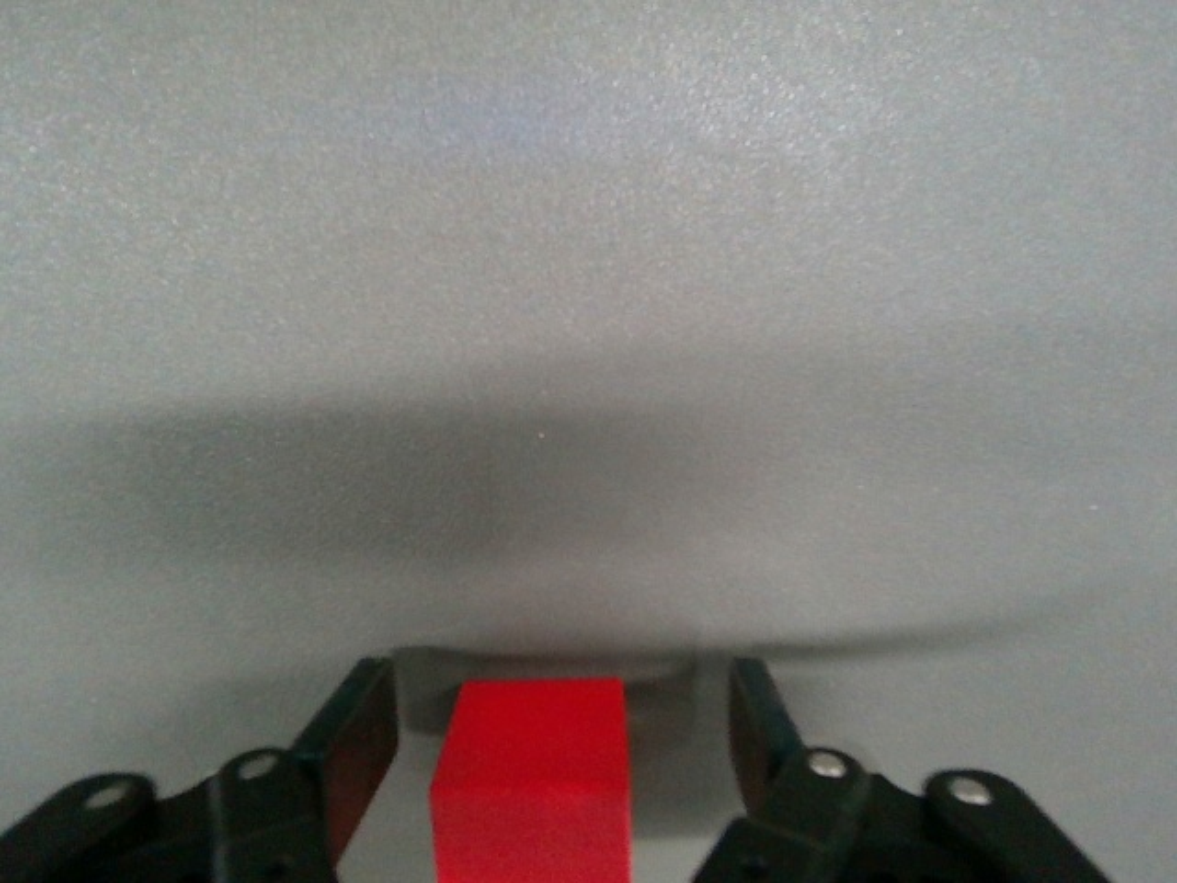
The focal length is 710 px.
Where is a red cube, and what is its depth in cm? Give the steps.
Pixel: (528, 795)
Endpoints: (433, 780), (629, 780)
Span in the image = 629 - 433 = 196 px
Real span ≈ 3.3 cm
Depth = focal length × real span / span in the image = 710 × 3.3 / 196 = 12.0 cm
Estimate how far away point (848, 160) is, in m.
0.136
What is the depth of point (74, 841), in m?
0.093
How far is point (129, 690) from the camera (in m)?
0.153
